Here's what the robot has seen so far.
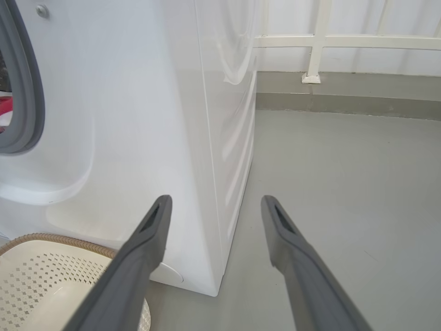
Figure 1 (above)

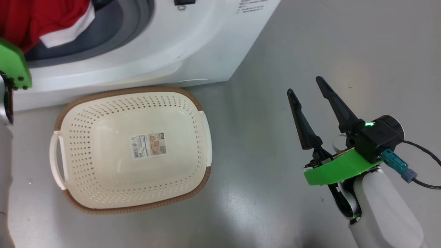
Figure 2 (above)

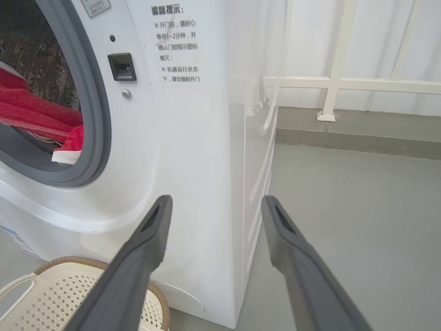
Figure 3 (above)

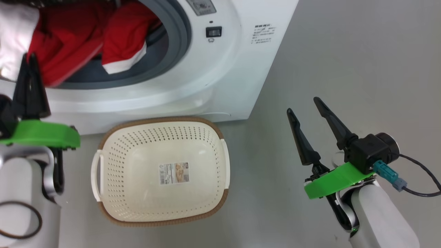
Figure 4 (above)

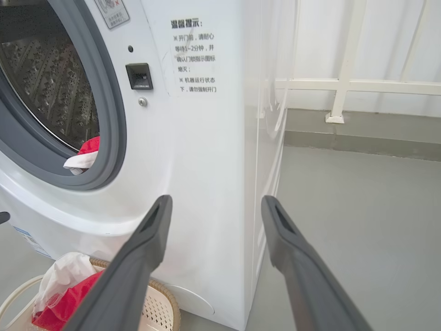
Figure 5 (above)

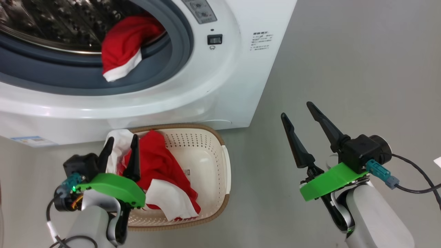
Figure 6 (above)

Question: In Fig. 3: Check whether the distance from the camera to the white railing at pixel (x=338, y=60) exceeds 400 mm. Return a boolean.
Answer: true

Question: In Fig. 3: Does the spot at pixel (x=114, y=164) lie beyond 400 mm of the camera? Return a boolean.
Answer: false

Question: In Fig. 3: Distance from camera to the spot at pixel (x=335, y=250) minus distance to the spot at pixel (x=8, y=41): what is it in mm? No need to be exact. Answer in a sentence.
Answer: Measured from the camera, the spot at pixel (x=335, y=250) sits behind the spot at pixel (x=8, y=41) by 177 mm.

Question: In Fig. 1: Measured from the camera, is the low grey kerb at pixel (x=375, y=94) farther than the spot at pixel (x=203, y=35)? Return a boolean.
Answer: true

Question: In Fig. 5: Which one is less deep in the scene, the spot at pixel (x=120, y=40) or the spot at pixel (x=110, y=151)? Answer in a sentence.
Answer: From the camera's viewpoint, the closer of the spot at pixel (x=120, y=40) and the spot at pixel (x=110, y=151) is the spot at pixel (x=120, y=40).

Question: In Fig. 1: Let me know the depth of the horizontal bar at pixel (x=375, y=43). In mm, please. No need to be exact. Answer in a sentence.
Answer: The depth of the horizontal bar at pixel (x=375, y=43) is 799 mm.

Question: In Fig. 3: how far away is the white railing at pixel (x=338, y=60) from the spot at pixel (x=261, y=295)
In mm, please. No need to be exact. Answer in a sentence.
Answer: A straight line from the spot at pixel (x=261, y=295) to the white railing at pixel (x=338, y=60) would be 845 mm long.

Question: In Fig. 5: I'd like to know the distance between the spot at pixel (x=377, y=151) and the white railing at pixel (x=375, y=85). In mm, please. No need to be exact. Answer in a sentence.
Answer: Going straight from the spot at pixel (x=377, y=151) to the white railing at pixel (x=375, y=85) covers 250 mm.

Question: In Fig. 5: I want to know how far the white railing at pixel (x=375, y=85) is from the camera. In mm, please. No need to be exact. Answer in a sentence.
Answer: The estimated depth of the white railing at pixel (x=375, y=85) from the camera is 859 mm.

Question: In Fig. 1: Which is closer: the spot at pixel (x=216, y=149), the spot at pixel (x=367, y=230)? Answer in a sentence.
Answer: Of the spot at pixel (x=216, y=149) and the spot at pixel (x=367, y=230), the lower depth value goes to the spot at pixel (x=216, y=149).

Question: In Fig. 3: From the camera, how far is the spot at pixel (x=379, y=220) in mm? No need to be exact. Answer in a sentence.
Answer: The depth of the spot at pixel (x=379, y=220) is 636 mm.

